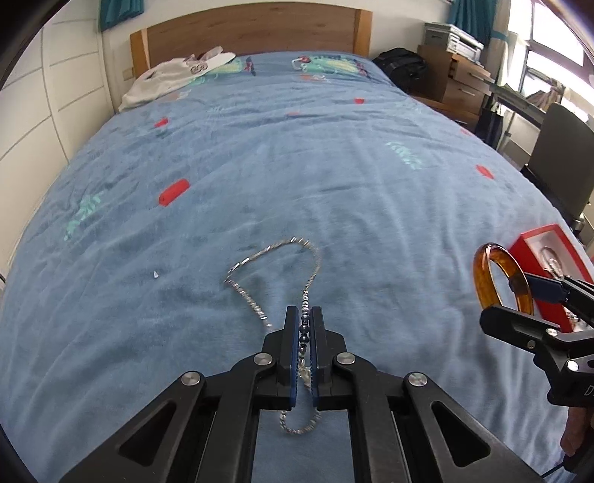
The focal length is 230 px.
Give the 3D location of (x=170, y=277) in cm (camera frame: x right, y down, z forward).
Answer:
(-11.0, 3.0, 17.7)

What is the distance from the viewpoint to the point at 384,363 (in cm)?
13.5

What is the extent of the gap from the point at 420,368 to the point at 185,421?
15.5 centimetres

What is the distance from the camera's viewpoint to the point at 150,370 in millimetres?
125

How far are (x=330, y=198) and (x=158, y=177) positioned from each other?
24.1cm

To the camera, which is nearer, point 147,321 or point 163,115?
point 147,321

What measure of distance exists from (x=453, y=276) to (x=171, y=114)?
0.710 metres

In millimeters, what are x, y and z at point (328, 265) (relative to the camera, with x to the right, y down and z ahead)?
(26, 20, 187)

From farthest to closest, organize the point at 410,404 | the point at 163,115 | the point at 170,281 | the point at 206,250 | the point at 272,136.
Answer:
the point at 163,115 > the point at 272,136 > the point at 206,250 > the point at 170,281 > the point at 410,404

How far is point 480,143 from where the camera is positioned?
0.494 metres

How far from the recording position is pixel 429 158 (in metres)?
0.342

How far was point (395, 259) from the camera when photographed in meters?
0.190

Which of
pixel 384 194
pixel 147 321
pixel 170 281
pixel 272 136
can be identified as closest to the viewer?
pixel 147 321

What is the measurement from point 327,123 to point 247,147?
0.176m

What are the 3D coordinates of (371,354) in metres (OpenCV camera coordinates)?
(0.050, 0.077, 0.139)

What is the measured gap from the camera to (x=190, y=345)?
0.141 metres

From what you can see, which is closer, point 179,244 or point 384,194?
point 179,244

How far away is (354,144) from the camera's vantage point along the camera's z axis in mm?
340

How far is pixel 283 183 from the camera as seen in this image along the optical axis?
0.260m

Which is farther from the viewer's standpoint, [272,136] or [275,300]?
[272,136]

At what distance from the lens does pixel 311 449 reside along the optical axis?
10.0 centimetres

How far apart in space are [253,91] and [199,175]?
1.614 feet

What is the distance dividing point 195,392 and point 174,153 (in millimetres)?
376
